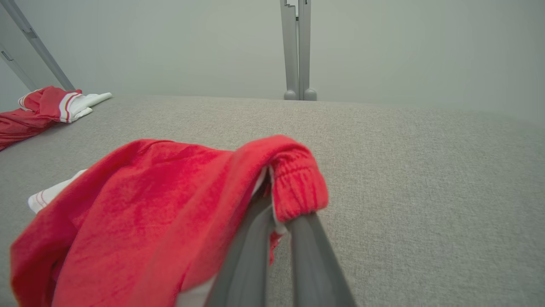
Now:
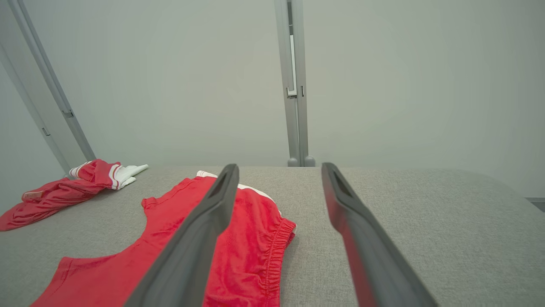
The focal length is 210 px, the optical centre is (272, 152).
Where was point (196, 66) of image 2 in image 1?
out of view
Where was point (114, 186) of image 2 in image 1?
[63, 119]
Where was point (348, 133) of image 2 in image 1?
[361, 60]
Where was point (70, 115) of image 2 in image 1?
[33, 35]
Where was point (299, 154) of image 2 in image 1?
[299, 86]
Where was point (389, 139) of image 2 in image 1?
[411, 70]
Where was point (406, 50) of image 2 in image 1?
out of view
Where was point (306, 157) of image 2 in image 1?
[307, 90]
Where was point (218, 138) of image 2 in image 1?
[201, 63]
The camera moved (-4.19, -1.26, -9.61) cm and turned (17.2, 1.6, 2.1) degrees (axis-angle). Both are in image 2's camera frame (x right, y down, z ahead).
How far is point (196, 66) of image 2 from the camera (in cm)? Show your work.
In image 1: out of view, so can't triangulate
Estimated depth ≈ 68.7 cm
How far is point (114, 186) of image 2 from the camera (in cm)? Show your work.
In image 1: (63, 119)
Lens distortion: too large to triangulate
Estimated depth ≈ 44.2 cm
